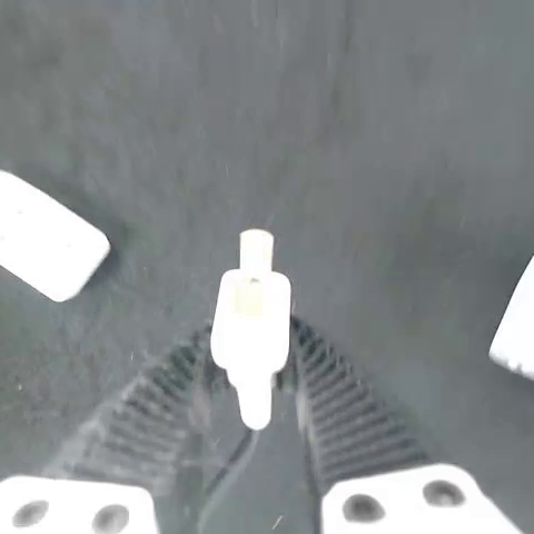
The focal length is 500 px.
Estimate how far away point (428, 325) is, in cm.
22.8
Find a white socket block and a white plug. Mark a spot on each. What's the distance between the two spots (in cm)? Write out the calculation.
White socket block: at (30, 234), depth ≈ 18.6 cm
White plug: at (250, 295), depth ≈ 11.0 cm
Gap across the image ≈ 8.6 cm
Depth gap = 18.6 - 11.0 = 7.6 cm
Straight-line distance = √(gap across the image² + depth gap²) = √(8.6² + 7.6²) = 11.5 cm
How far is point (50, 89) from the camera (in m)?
0.20
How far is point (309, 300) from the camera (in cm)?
21.9
